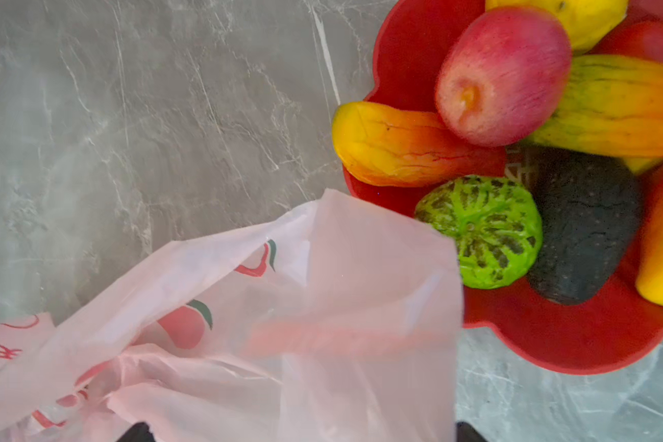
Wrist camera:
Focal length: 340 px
Width-wise, the fruit at x=504, y=74 comes in at 0.058 meters.
In the depth comparison of the red dish at x=570, y=334 and the fruit at x=504, y=74, the closer one is the fruit.
The fruit at x=504, y=74 and the red dish at x=570, y=334 sit about 0.149 meters from each other.
